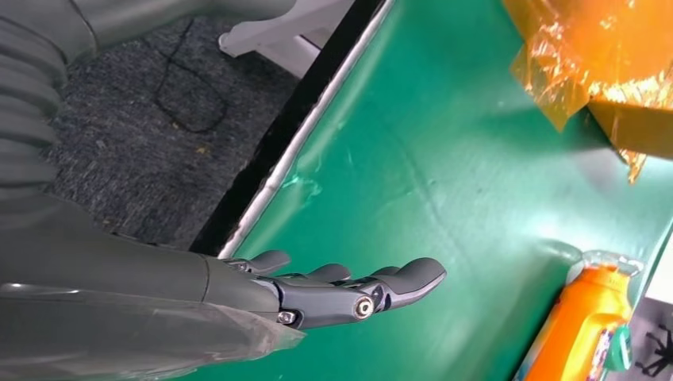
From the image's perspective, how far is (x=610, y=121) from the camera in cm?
45.3

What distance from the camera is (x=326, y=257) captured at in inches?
7.68

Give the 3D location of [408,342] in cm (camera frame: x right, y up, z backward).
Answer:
(5.4, -10.8, -25.0)

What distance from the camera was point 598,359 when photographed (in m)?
0.359

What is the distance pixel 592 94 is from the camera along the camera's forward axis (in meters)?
0.432

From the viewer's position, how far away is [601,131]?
0.463 m

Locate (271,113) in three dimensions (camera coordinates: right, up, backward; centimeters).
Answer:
(-10.9, 13.9, -58.4)

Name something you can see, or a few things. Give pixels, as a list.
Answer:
- orange bottle (591, 318)

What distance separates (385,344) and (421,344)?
0.042 m

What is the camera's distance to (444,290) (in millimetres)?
269

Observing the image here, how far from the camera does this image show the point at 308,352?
7.75 inches

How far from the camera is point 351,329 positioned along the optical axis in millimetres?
215
